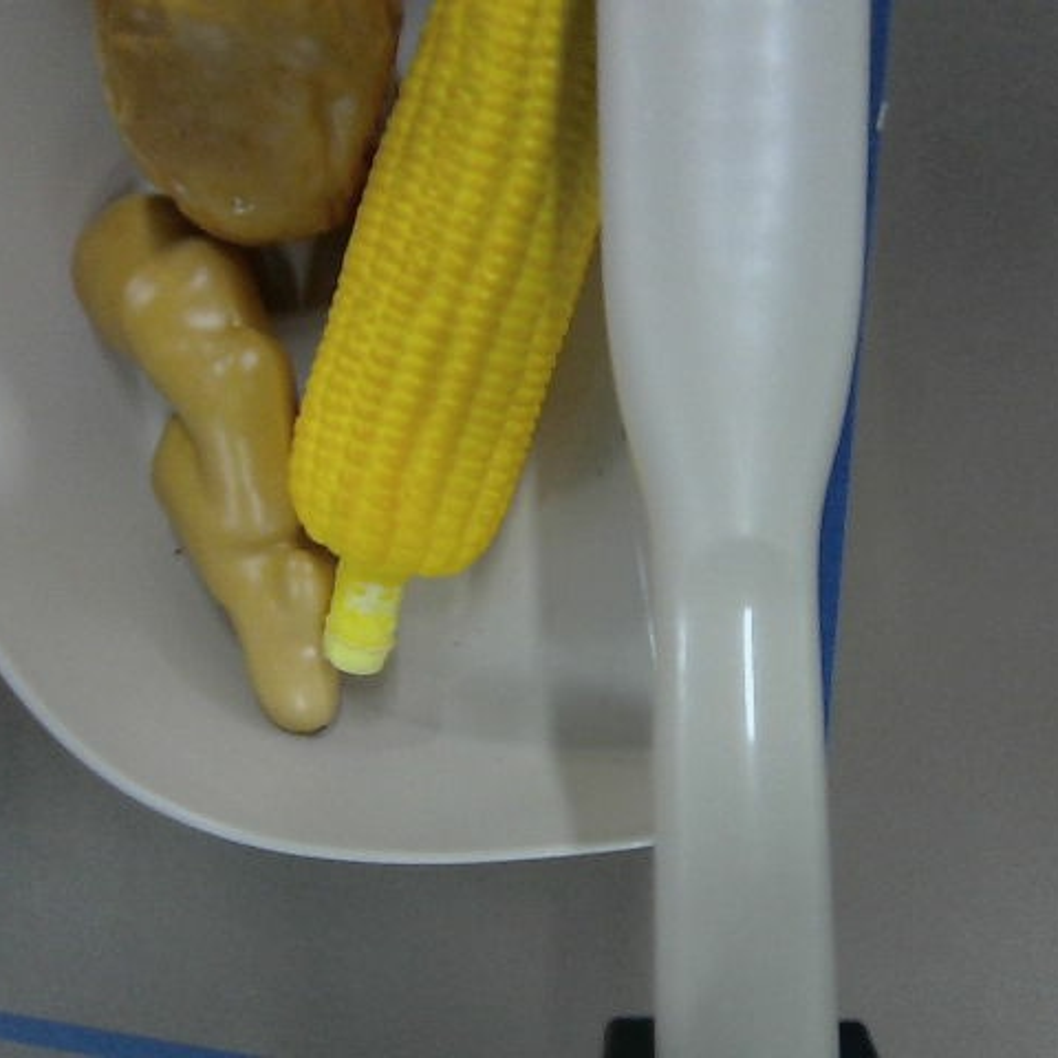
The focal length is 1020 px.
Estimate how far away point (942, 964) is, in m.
0.265
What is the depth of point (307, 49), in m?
0.188
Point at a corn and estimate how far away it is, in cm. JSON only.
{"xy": [468, 252], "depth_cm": 19.8}
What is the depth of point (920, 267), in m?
0.235
